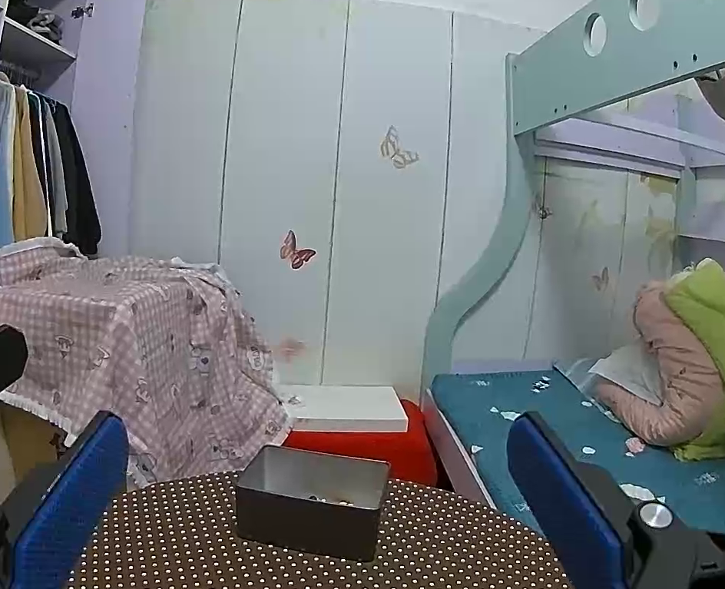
How far back from the lens is point (426,120) (feet)? Just the number. -> 5.3
Please tell me the depth of point (387,243) as seen from the camera. (Unit: feet) Just the number. -> 5.6
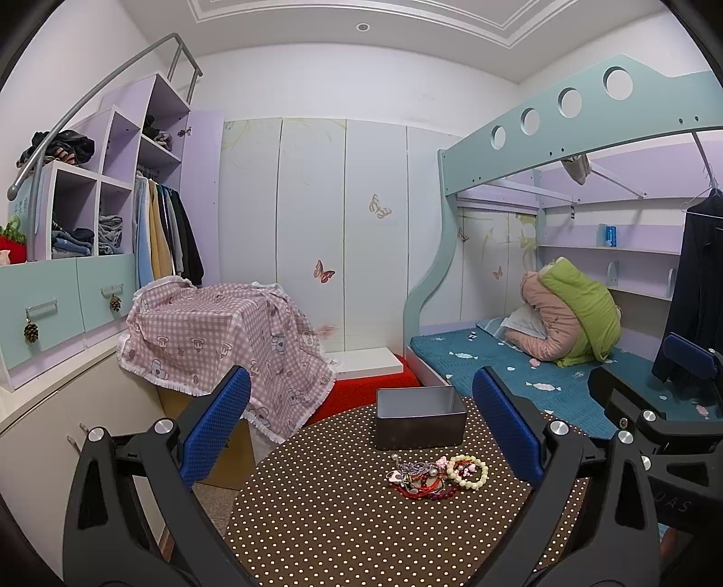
How far back from the lens is point (475,128) (feet)? Just the number. -> 5.6
Please tell me the depth of point (201,125) as seen from the camera. (Unit: feet) Just the number. -> 4.1
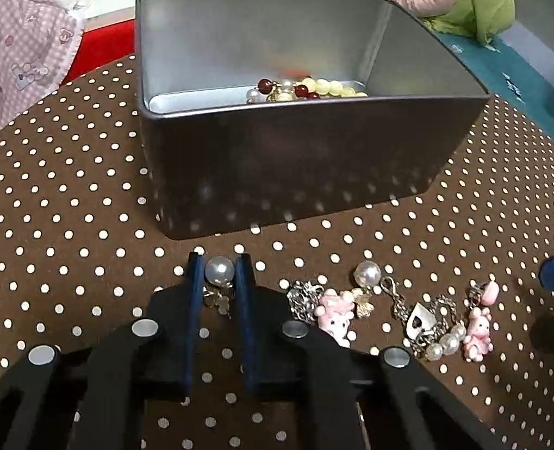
How far back from the lens is point (296,341) (feet)? Just the number. -> 0.3
Please tell me the depth of point (64,81) as seen from the camera. (Unit: feet) Just the number. -> 2.7
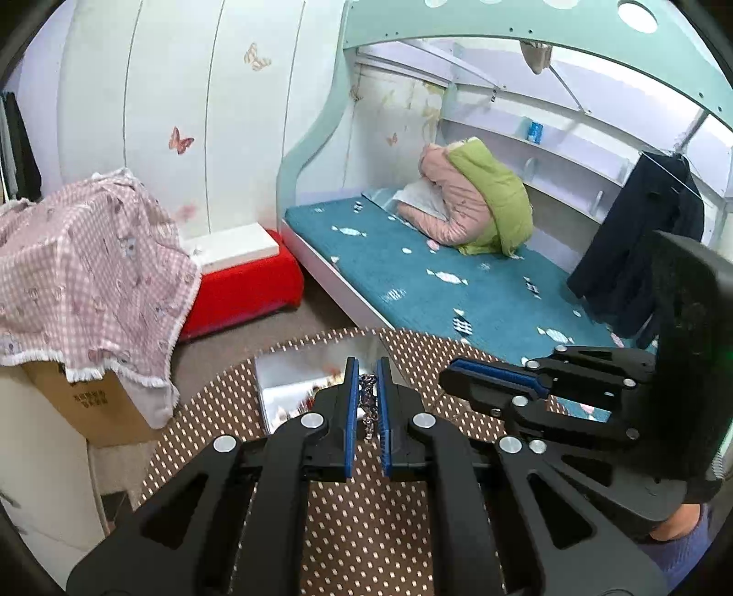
How far back from the lens is point (402,497) (feet)? Just the number. -> 0.7
Please tell me the depth of point (380,241) as seen from the camera. (Unit: feet) Just the number. -> 4.2
